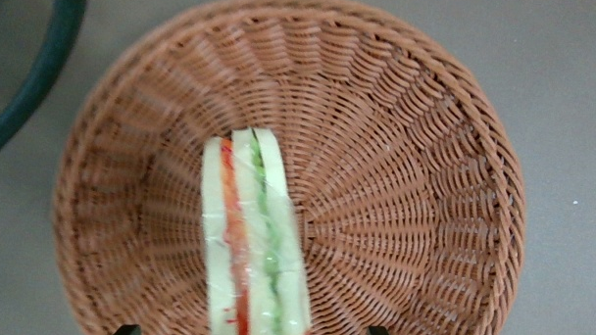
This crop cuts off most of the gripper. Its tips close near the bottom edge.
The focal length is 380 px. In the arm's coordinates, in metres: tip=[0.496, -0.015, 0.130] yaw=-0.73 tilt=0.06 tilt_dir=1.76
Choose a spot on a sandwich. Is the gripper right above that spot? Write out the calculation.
Sandwich: pixel (254, 258)
Spot straight below the gripper: (259, 321)
Error right in the image ≈ -0.004 m
Error up in the image ≈ 0.024 m
Image right, in the arm's axes = (cos(yaw), sin(yaw)) = (cos(-0.73), sin(-0.73)) = (0.745, -0.667)
Image up, in the arm's axes = (-sin(yaw), cos(yaw)) = (0.667, 0.745)
Move = error right × image right + error up × image up = -0.004 × (0.745, -0.667) + 0.024 × (0.667, 0.745) = (0.013, 0.021) m
Target = tip + move = (0.496, -0.015) + (0.013, 0.021) = (0.509, 0.006) m
Distance to move = √(0.013² + 0.021²) = 0.025 m
Lined up (within 0.02 m)? 0.025 ≥ 0.02, so no
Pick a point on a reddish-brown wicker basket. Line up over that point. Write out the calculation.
Reddish-brown wicker basket: pixel (410, 195)
Spot straight below the gripper: (259, 321)
Error right in the image ≈ 0.096 m
Error up in the image ≈ 0.047 m
Image right, in the arm's axes = (cos(yaw), sin(yaw)) = (cos(-0.73), sin(-0.73)) = (0.745, -0.667)
Image up, in the arm's axes = (-sin(yaw), cos(yaw)) = (0.667, 0.745)
Move = error right × image right + error up × image up = 0.096 × (0.745, -0.667) + 0.047 × (0.667, 0.745) = (0.103, -0.029) m
Target = tip + move = (0.496, -0.015) + (0.103, -0.029) = (0.599, -0.044) m
Distance to move = √(0.103² + (-0.029)²) = 0.107 m
Lined up before the move (within 0.02 m)? 0.107 ≥ 0.02, so no
